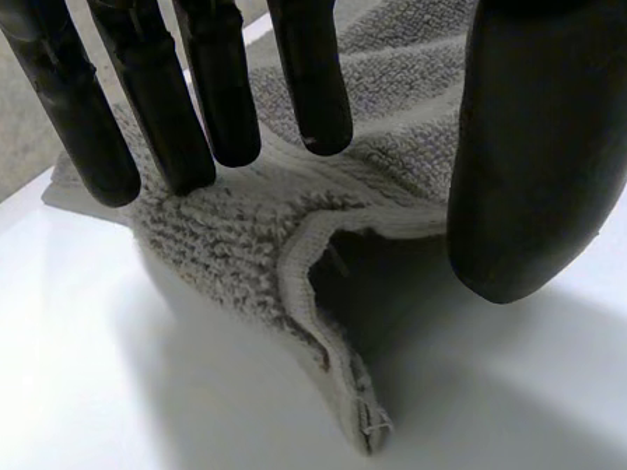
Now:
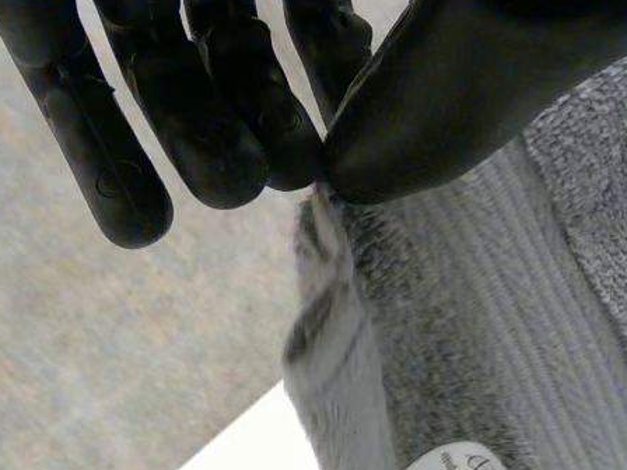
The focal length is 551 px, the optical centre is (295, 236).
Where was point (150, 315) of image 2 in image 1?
out of view
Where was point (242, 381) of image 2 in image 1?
[29, 143]
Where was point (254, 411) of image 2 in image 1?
[42, 178]
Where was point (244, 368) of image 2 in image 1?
[30, 128]
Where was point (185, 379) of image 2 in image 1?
out of view
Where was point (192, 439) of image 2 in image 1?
out of view
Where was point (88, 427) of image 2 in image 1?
out of view
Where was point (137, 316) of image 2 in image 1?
out of view
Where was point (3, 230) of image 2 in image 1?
out of view
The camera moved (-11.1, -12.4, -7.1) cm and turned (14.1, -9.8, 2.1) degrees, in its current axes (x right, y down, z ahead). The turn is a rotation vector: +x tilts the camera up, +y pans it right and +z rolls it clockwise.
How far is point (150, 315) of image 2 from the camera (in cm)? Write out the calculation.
Match in image 1: out of view, so can't triangulate
Depth by eye ≈ 65.3 cm
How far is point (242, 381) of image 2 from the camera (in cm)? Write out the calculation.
Match in image 1: (29, 143)
Lens distortion: small
With the camera's turn undone = (29, 143) rotated by (-14.1, 9.8, -2.1) degrees = (139, 289)
Shift in x = 139 - 242 = -103 px
Pixels from centre = 139 - 295 = -156 px
Depth = (focal length * move right - pixels from centre * move ahead) / shift = (551 * (-11.1) - (-156) * (-7.1)) / (-103) = (-6116.1 - 1107.6) / (-103) = -7223.7 / (-103) = 70.1 cm
